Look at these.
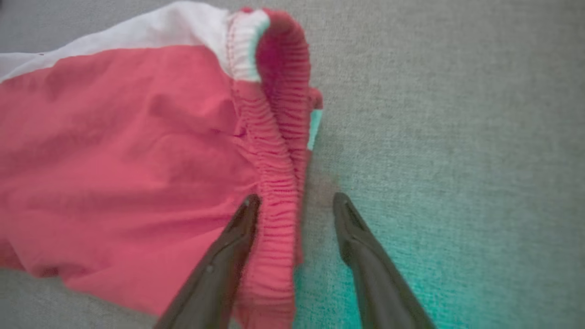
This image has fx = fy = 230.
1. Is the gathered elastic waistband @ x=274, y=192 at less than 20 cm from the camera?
Yes.
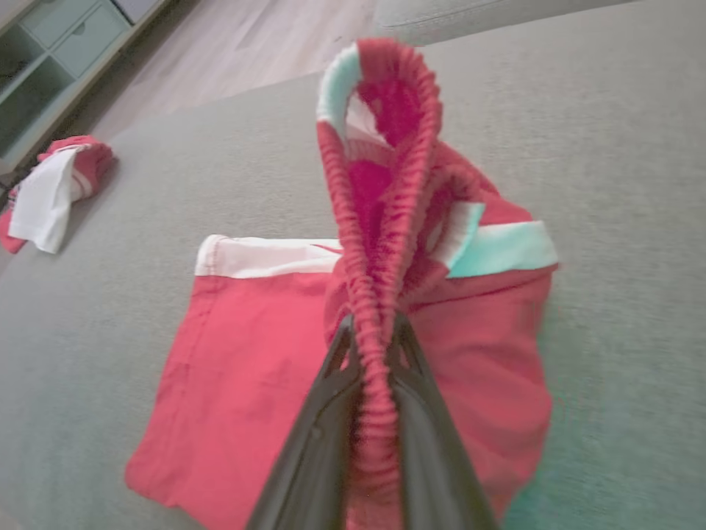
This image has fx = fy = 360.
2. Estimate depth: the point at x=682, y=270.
About 14.8 cm from the camera.
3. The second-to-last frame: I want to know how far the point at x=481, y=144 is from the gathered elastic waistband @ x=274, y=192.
Around 9.2 cm, point to point.
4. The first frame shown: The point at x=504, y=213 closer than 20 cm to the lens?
Yes.
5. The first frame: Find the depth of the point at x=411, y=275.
The depth is 9.0 cm.
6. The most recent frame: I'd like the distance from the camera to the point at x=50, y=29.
About 173.2 cm.
